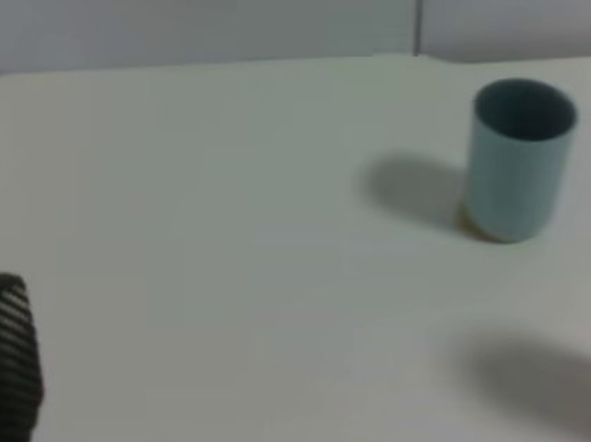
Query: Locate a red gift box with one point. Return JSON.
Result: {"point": null}
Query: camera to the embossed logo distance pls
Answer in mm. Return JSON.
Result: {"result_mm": null}
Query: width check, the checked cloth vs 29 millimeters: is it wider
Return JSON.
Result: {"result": null}
